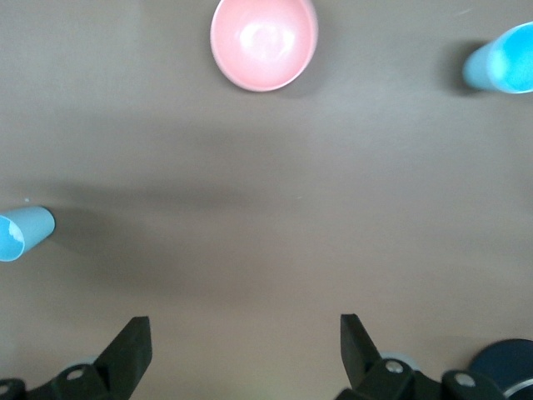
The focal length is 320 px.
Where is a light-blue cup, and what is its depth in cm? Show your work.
Pixel: (25, 227)
Edges: (27, 207), (27, 251)
Apparent span = 251 − 207 = 44 px
Actual span ≈ 7.3 cm
Depth = focal length × actual span / apparent span = 320 × 7.3 / 44 = 53.1 cm
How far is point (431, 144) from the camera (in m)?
0.476
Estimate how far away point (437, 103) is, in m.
0.460
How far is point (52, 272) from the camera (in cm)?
59.7
